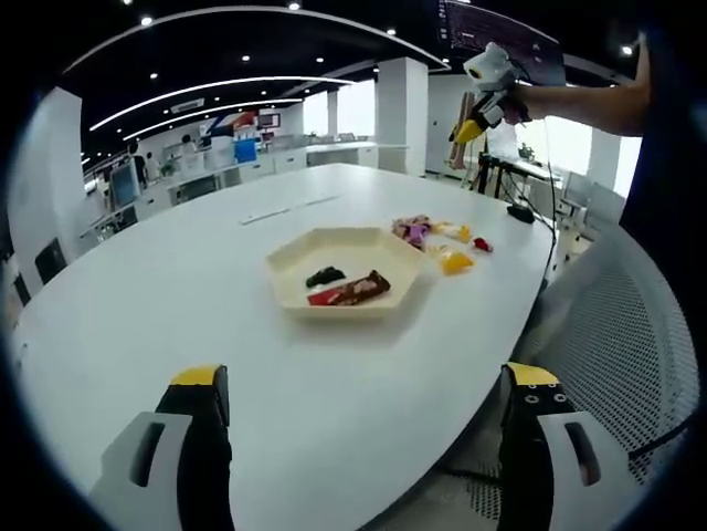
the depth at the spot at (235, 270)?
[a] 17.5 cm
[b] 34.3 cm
b
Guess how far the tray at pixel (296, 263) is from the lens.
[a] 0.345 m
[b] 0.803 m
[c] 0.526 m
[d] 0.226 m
a
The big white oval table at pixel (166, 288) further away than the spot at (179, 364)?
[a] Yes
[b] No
a
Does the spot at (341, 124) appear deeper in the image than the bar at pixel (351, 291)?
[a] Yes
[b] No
a
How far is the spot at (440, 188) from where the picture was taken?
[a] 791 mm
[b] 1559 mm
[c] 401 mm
a
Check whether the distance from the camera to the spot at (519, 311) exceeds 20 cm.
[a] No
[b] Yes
b
